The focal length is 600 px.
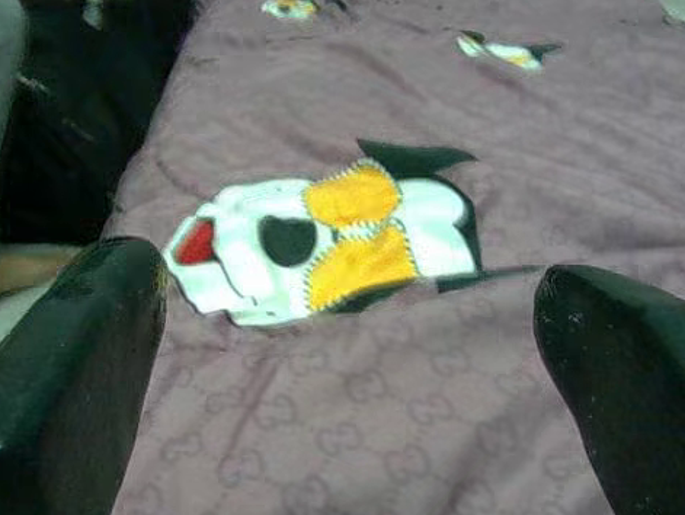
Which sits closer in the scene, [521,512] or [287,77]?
[521,512]

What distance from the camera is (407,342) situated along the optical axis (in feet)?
0.82

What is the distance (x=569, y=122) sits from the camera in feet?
1.65

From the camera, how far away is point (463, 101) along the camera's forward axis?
54.6 centimetres

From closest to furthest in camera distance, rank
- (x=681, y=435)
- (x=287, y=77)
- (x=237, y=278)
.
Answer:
(x=681, y=435) < (x=237, y=278) < (x=287, y=77)

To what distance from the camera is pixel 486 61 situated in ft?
2.04

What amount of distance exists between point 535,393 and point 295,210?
0.21 metres

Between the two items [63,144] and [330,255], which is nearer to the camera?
[330,255]

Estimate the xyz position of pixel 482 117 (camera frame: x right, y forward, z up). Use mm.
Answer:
(120, 515, 122)

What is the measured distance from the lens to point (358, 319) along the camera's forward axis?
0.27 metres

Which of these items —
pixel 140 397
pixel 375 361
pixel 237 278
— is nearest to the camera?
pixel 140 397

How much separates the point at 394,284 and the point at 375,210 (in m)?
0.10

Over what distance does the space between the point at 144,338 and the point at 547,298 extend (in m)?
0.07

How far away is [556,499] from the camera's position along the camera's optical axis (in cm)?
20.7

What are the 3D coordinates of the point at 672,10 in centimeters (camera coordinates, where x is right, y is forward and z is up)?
(49.9, 91.1, 37.4)

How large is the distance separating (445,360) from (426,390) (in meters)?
0.02

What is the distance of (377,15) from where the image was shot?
798 millimetres

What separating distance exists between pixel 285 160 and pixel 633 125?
0.29m

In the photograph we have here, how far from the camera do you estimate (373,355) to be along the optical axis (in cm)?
24.6

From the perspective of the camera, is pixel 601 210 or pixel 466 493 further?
pixel 601 210

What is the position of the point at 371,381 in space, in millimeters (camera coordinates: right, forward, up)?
(11, 237, -49)

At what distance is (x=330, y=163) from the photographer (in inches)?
17.52

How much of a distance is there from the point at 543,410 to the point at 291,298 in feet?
0.47
